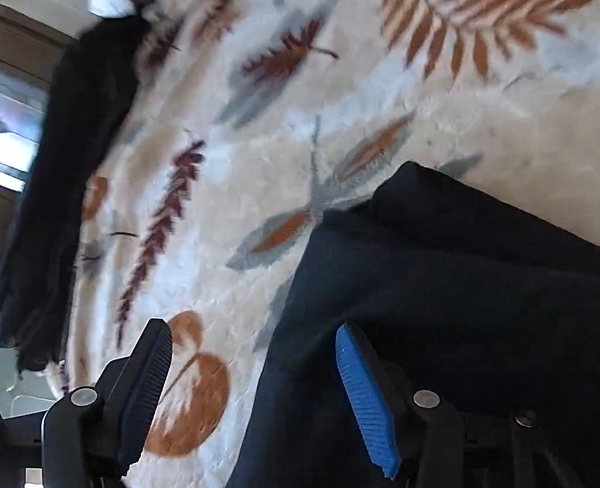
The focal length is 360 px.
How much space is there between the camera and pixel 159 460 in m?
0.224

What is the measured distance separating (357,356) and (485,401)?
0.051m

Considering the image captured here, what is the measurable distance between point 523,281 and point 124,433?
0.407 feet

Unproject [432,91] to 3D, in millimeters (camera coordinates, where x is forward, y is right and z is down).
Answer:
(178, 76, -83)

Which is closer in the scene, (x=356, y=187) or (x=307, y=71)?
(x=356, y=187)

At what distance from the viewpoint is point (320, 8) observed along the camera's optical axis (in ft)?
0.893

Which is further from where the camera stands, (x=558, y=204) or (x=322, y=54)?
(x=322, y=54)

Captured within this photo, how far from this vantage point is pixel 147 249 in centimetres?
33.7

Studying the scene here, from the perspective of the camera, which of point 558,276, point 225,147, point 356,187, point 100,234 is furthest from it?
point 100,234

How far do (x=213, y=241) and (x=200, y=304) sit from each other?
49mm

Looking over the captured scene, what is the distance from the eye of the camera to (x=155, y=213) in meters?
0.349

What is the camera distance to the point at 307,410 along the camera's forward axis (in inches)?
4.83

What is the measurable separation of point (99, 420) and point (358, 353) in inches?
2.81

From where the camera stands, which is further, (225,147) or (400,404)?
(225,147)

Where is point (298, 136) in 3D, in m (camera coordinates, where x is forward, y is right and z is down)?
(0.239, 0.000, -0.073)

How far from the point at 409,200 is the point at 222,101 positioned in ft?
0.856

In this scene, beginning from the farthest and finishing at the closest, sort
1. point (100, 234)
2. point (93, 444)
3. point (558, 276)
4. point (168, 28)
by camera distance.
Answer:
point (168, 28) → point (100, 234) → point (558, 276) → point (93, 444)

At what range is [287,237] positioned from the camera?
0.219 metres

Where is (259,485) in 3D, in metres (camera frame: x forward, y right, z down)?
(0.119, -0.013, 0.095)

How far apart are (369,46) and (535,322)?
20.3 cm

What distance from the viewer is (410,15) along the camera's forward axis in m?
0.202

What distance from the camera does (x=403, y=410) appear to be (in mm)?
75

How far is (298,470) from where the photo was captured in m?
0.116
